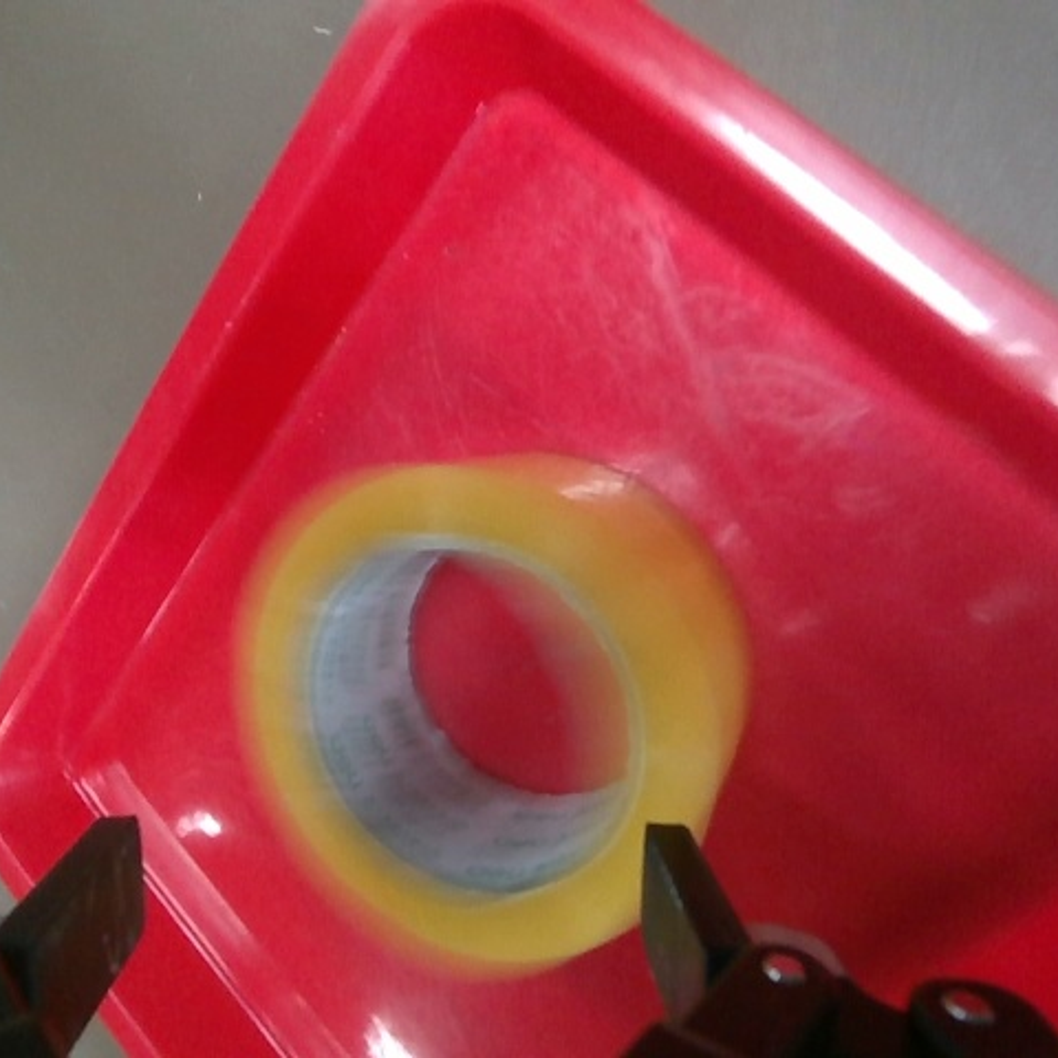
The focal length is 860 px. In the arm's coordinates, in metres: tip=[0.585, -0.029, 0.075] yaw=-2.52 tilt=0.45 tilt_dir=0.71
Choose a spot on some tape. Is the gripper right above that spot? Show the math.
Tape: at (492, 871)
Where the gripper would land: (533, 713)
Gap right in the image ≈ 0.005 m (as if seen from straight overhead; perspective puts the point's pixel left of the landing spot)
Gap up in the image ≈ -0.023 m
Image right, in the arm's axes = (cos(yaw), sin(yaw)) = (cos(-2.52), sin(-2.52)) = (-0.813, -0.582)
Image up, in the arm's axes = (-sin(yaw), cos(yaw)) = (0.582, -0.813)
Move = gap right × image right + gap up × image up = 0.005 × (-0.813, -0.582) + (-0.023) × (0.582, -0.813) = (-0.017, 0.016) m
Goal = tip + move = (0.585, -0.029) + (-0.017, 0.016) = (0.568, -0.013) m
Distance to move = √((-0.017)² + 0.016²) = 0.023 m
Lined up (within 0.02 m)? 0.023 ≥ 0.02, so no
